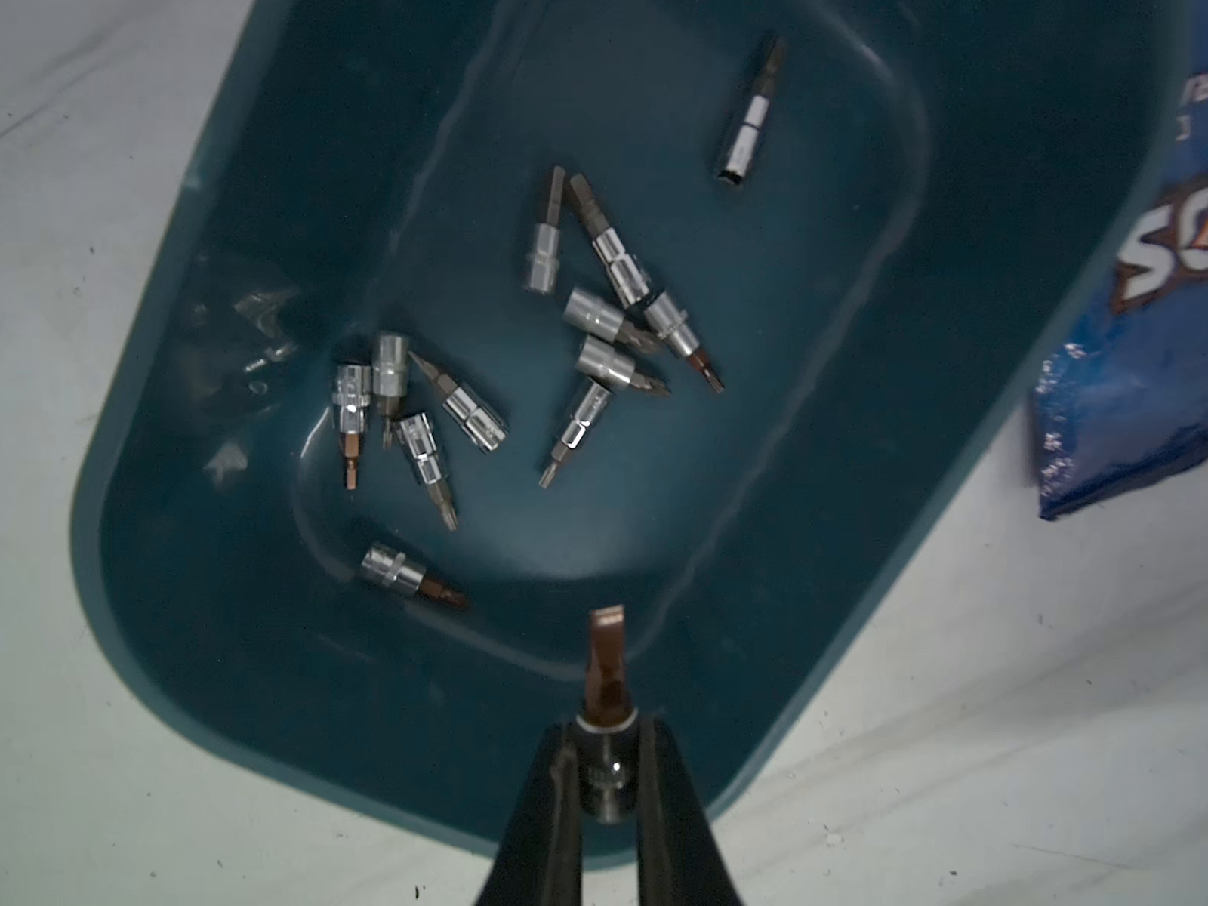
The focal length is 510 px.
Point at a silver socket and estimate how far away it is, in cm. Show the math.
Pixel: (388, 568)
Edges: (363, 557), (420, 581)
Apparent size = √((420 - 363)² + (581 - 557)²) = 62 px
True size ≈ 2.0 cm
Depth = focal length · true size / apparent size = 510 · 2.0 / 62 = 16.5 cm
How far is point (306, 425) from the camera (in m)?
0.159
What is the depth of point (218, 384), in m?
0.119
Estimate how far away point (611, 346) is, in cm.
16.3
